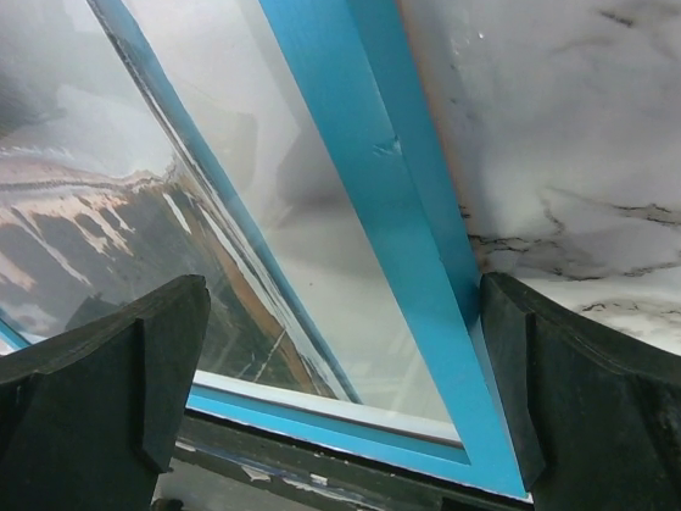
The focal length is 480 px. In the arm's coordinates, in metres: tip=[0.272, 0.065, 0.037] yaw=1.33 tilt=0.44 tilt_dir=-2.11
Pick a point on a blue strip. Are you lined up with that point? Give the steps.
Blue strip: at (116, 17)
Going straight down, the gripper lands at: (359, 255)
Error right in the picture: about -0.077 m
Error up in the picture: about 0.067 m
Picture right, in the arm's axes = (cos(yaw), sin(yaw)) = (cos(1.33), sin(1.33)) = (0.238, 0.971)
Picture up, in the arm's axes = (-sin(yaw), cos(yaw)) = (-0.971, 0.238)
Move = error right * picture right + error up * picture up = -0.077 * (0.238, 0.971) + 0.067 * (-0.971, 0.238) = (-0.083, -0.059) m
Target = tip + move = (0.272, 0.065) + (-0.083, -0.059) = (0.189, 0.006) m
Distance to move = sqrt((-0.083)^2 + (-0.059)^2) = 0.102 m
Lined up (within 0.02 m)? 0.102 >= 0.02, so no
